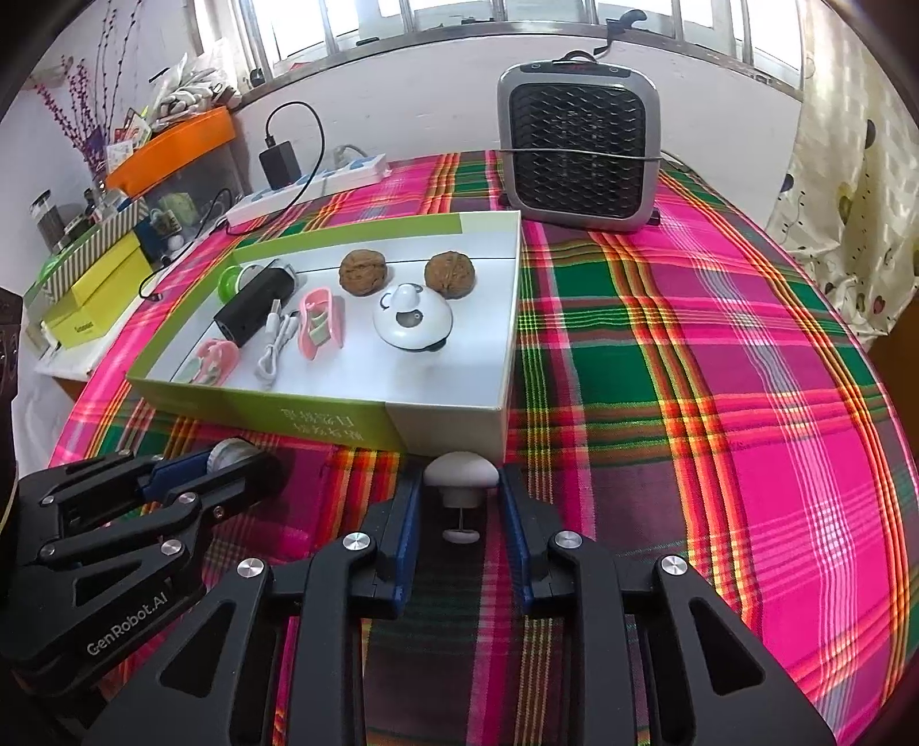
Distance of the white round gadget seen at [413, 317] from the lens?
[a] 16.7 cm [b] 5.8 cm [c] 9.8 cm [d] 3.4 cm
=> a
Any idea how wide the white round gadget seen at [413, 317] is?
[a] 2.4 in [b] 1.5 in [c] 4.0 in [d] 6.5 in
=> b
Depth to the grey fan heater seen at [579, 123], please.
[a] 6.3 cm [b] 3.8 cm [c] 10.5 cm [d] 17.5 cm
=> d
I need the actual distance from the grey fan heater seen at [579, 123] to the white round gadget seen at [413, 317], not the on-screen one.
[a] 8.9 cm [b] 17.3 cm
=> b
